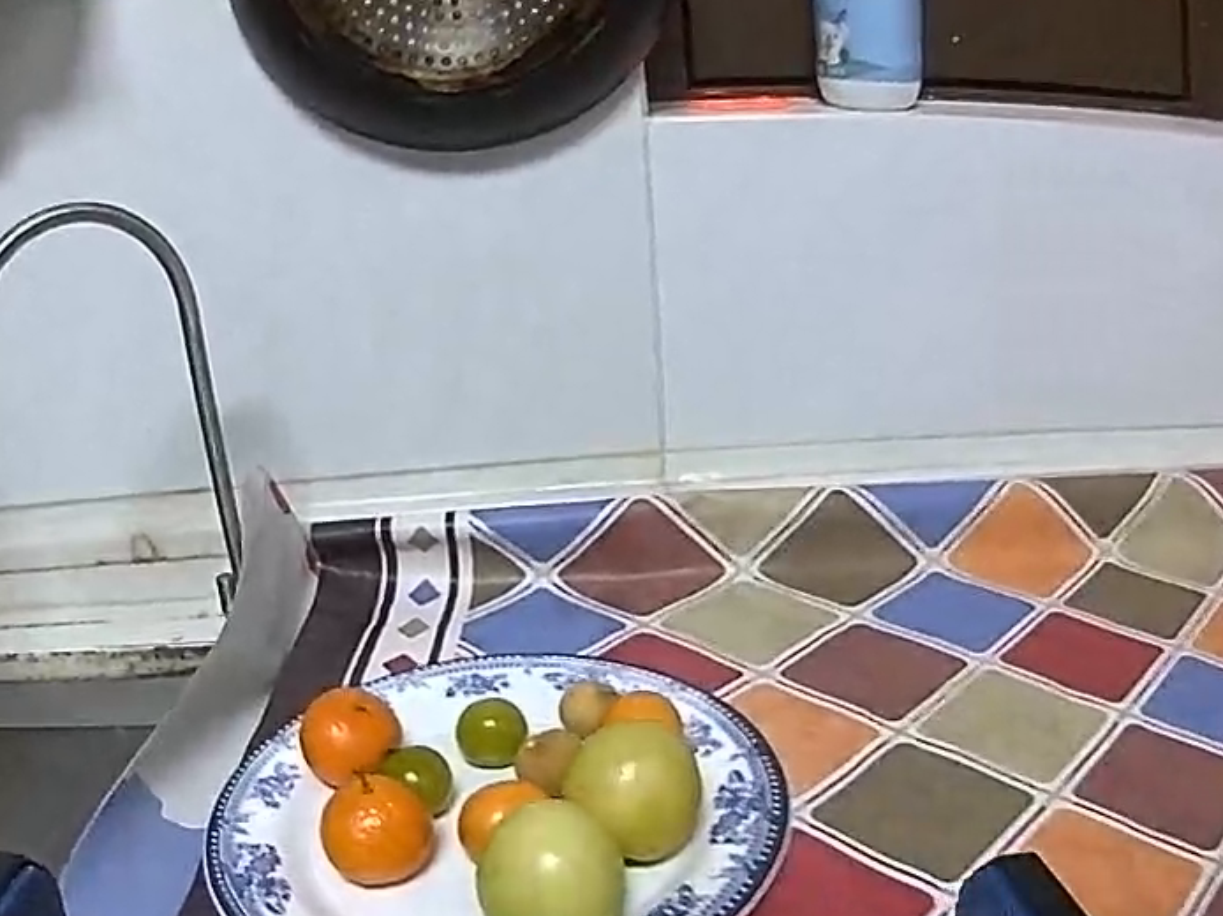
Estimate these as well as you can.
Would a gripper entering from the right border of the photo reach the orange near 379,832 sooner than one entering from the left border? No.
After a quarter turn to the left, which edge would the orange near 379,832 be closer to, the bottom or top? Bottom.
